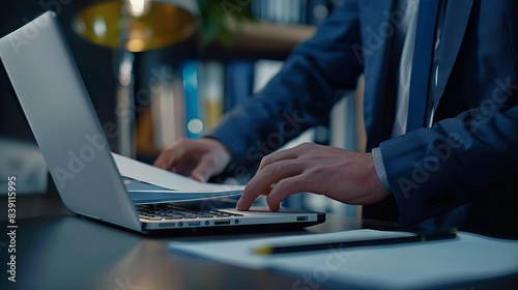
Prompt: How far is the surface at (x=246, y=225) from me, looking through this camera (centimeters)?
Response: approx. 109.6 cm

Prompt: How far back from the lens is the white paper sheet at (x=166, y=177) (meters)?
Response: approx. 1.335 m

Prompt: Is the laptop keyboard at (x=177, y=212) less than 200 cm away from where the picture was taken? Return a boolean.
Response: true

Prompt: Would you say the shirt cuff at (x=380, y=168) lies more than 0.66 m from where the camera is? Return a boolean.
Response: true

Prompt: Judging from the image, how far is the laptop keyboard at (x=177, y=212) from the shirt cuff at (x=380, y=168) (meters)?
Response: approx. 0.299 m

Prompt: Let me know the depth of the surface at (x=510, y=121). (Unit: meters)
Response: approx. 1.202 m

